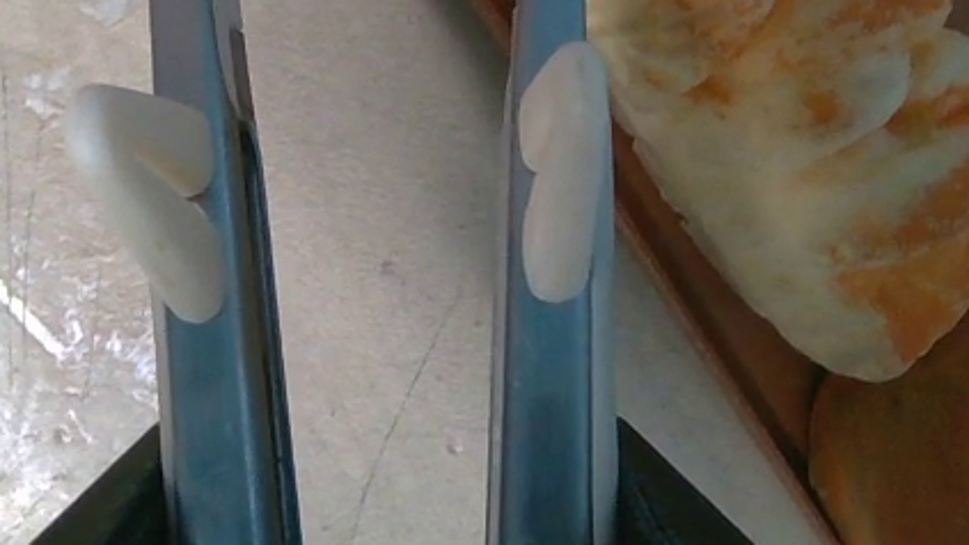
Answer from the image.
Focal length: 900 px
Question: So if the arm pushes the gripper 2.1 in forward, do the fingertips end up past the pale roll or not?
Answer: No.

Question: If the goal is clearance from the pale roll, is the correct sideways move for the gripper right or left?
Answer: Left.

